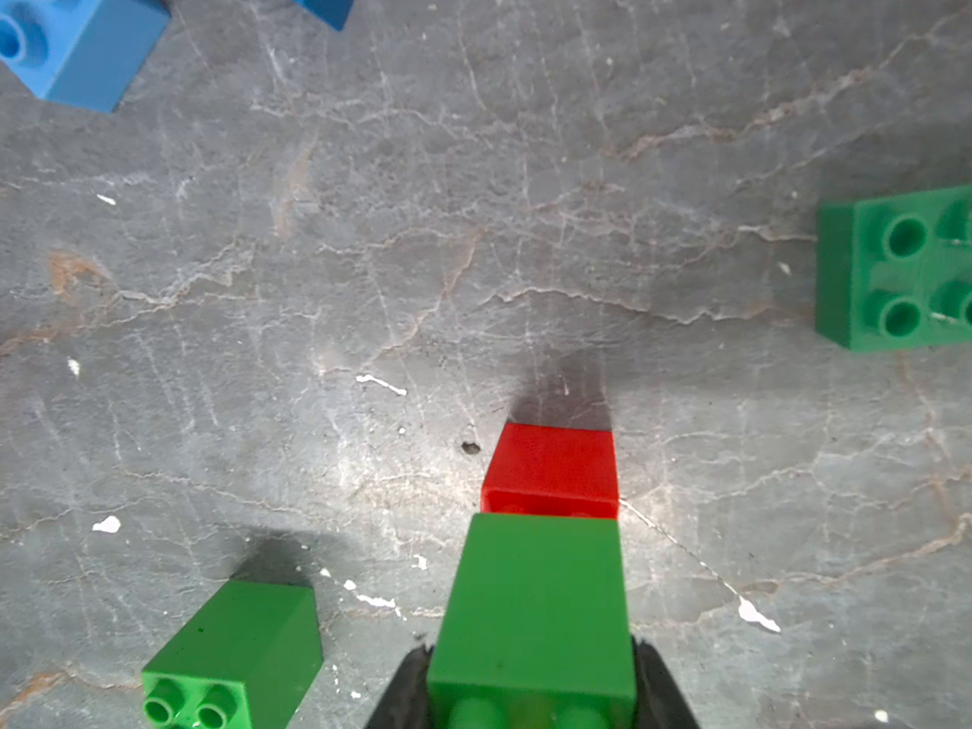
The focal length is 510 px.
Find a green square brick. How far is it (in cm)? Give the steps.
Position in the image: (533, 682)
Endpoints: (428, 672), (634, 681)
Apparent size = √((634 - 428)² + (681 - 672)²) = 206 px
Actual size ≈ 3.2 cm
Depth = focal length × actual size / apparent size = 510 × 3.2 / 206 = 7.9 cm
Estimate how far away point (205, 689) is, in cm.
14.3
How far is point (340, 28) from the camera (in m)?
0.127
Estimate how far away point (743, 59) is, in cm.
12.1
